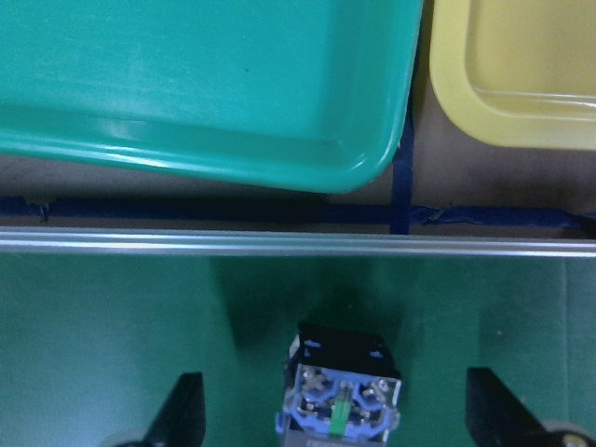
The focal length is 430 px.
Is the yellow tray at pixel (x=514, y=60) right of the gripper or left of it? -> Right, as far as I can tell.
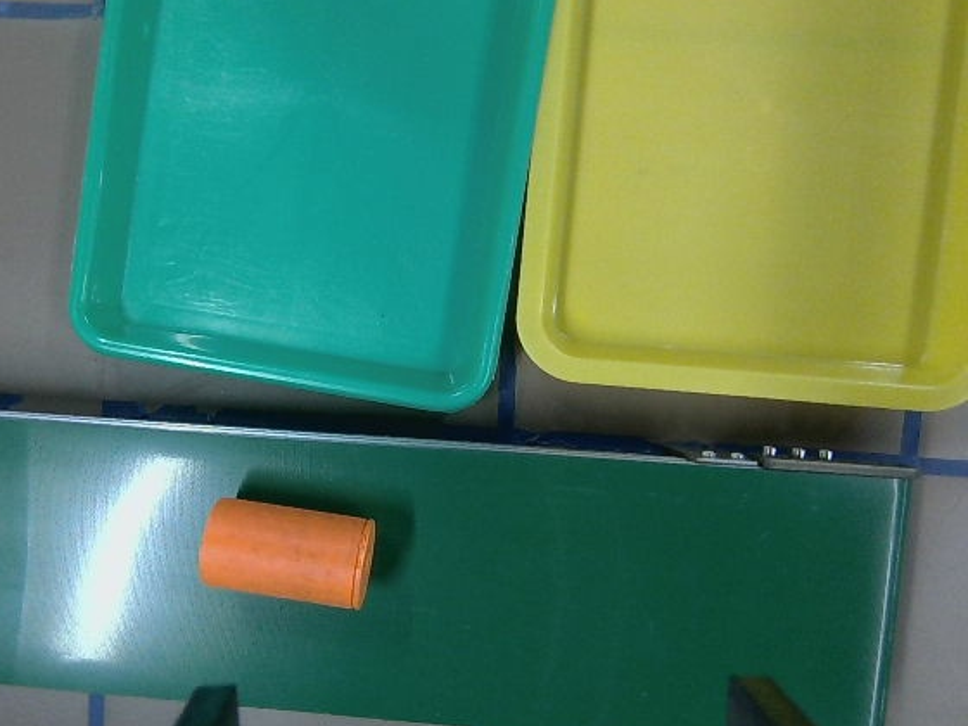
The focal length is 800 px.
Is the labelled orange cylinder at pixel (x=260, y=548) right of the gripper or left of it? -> Left, as far as I can tell.
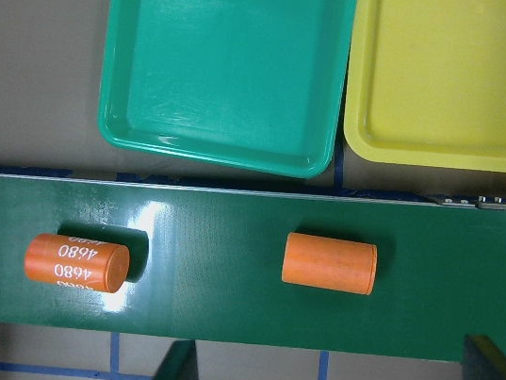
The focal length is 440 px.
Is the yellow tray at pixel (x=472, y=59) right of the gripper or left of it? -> Right, as far as I can tell.
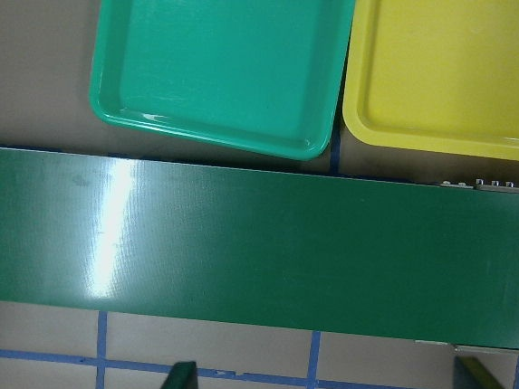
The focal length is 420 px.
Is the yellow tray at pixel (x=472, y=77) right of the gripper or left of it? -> Right, as far as I can tell.
